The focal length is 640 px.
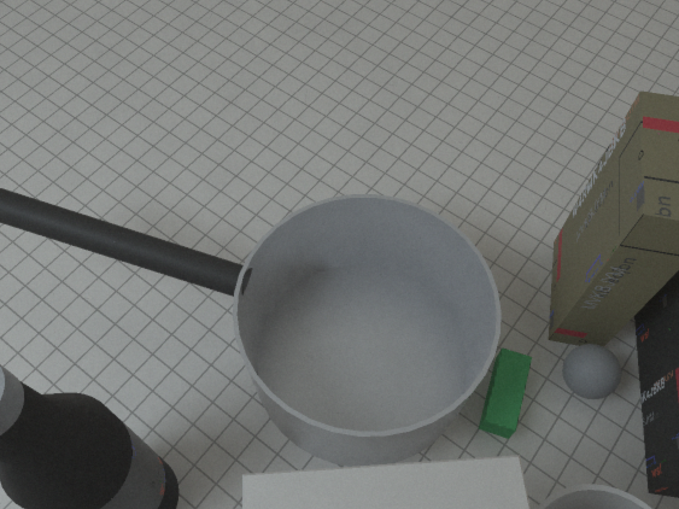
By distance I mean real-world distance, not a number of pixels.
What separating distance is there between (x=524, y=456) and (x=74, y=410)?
12.06 inches

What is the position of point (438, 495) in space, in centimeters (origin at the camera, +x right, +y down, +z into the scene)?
(4.3, 10.6, 27.7)

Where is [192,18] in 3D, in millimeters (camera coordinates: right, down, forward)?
(-154, -247, 677)

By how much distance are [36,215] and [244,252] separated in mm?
171

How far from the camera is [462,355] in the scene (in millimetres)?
484

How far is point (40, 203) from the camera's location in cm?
41.5

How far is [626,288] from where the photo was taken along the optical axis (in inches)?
16.13

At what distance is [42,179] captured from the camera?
1.875 feet

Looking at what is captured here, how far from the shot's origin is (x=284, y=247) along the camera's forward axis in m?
0.459

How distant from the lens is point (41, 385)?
475mm

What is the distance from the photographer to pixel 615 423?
0.462 metres

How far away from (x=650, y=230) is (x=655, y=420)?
16.2cm

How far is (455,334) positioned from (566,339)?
0.275ft

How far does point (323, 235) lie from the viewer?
1.566 feet
